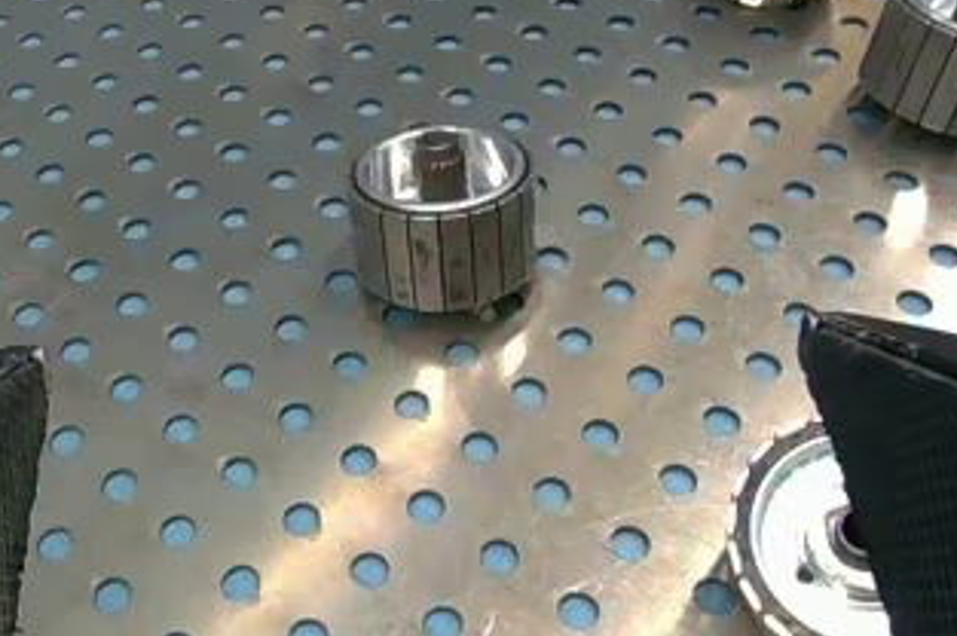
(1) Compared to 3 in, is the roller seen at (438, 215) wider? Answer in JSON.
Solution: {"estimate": false}
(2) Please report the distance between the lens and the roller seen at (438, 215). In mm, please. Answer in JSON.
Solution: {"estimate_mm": 225}
